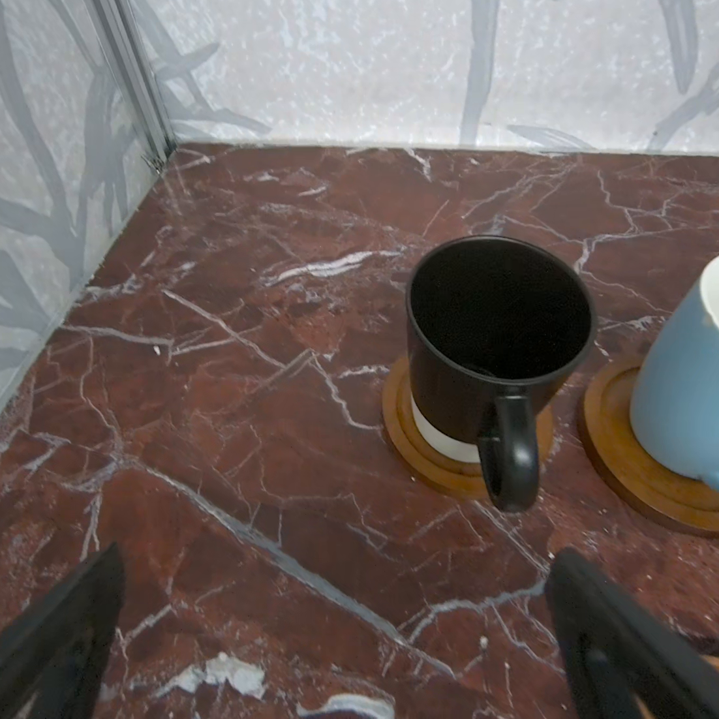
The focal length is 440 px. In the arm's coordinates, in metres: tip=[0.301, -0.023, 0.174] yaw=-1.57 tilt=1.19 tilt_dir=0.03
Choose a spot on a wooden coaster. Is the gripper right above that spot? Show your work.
Wooden coaster: at (673, 500)
Where the gripper would land: (353, 671)
Error right in the picture ~ 0.183 m
Error up in the picture ~ 0.069 m
Picture right, in the arm's axes = (cos(yaw), sin(yaw)) = (cos(-1.57), sin(-1.57)) = (0.001, -1.000)
Picture up, in the arm's axes = (-sin(yaw), cos(yaw)) = (1.000, 0.001)
Move = error right * picture right + error up * picture up = 0.183 * (0.001, -1.000) + 0.069 * (1.000, 0.001) = (0.069, -0.183) m
New position = tip + move = (0.301, -0.023) + (0.069, -0.183) = (0.370, -0.206) m
Distance to move = sqrt(0.069**2 + (-0.183)**2) = 0.196 m
Lined up (within 0.02 m)? 0.196 >= 0.02, so no
